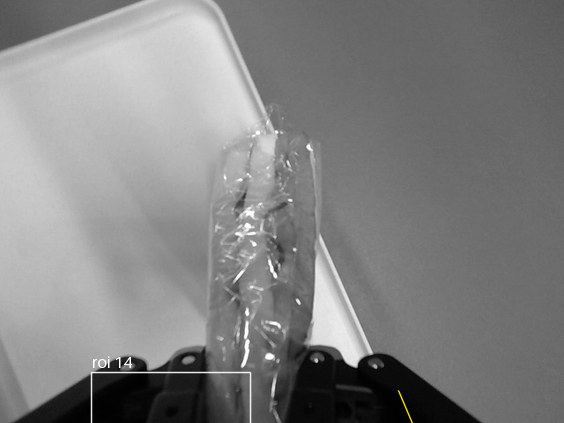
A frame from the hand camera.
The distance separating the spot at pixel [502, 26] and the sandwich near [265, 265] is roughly 32.4 cm.
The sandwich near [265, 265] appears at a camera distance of 12.3 cm.
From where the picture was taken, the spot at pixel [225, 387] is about 9.7 cm away.
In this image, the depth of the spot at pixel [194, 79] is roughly 27.2 cm.
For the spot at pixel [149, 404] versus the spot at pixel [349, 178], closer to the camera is the spot at pixel [149, 404].
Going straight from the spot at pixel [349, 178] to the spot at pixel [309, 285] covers 17.0 cm.
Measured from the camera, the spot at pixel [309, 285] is 12.5 cm away.
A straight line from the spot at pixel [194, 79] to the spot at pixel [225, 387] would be 24.2 cm long.
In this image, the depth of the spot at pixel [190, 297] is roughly 26.1 cm.
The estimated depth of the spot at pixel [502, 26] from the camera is 29.9 cm.
